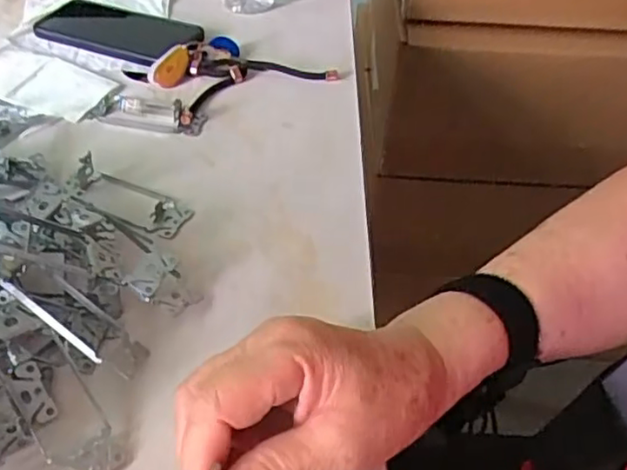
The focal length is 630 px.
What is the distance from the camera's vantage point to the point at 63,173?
1.546 ft

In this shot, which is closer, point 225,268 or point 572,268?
point 572,268

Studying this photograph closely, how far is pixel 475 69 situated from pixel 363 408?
0.66 metres

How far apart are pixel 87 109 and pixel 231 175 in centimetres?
15.2

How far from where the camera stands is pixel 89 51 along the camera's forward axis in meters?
0.59

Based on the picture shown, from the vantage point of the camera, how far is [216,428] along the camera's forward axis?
253 millimetres

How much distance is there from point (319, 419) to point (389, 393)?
3.4 centimetres

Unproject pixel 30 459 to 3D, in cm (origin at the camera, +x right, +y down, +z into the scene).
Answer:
(-14.4, 11.4, 30.0)

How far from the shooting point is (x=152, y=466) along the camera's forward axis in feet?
1.01

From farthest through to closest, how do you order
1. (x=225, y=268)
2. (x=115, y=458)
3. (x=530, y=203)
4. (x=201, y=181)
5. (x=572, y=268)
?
1. (x=530, y=203)
2. (x=201, y=181)
3. (x=225, y=268)
4. (x=572, y=268)
5. (x=115, y=458)

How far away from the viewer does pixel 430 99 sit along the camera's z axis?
34.16 inches

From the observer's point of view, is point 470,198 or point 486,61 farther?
point 470,198

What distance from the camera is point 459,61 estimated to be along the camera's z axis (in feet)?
2.70

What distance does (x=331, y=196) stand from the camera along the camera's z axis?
459mm

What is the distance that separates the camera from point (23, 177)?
1.310ft

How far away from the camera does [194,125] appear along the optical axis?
0.52 meters

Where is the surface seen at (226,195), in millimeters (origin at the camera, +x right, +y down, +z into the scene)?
(-64, -29, 459)

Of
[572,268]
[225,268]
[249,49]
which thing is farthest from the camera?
[249,49]

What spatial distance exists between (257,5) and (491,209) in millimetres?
486

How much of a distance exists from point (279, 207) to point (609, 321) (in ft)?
0.72

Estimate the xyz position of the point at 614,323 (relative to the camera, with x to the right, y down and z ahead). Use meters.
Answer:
(0.159, 0.048, 0.355)

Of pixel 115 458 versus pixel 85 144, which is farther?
pixel 85 144

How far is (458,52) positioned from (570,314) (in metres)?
0.54
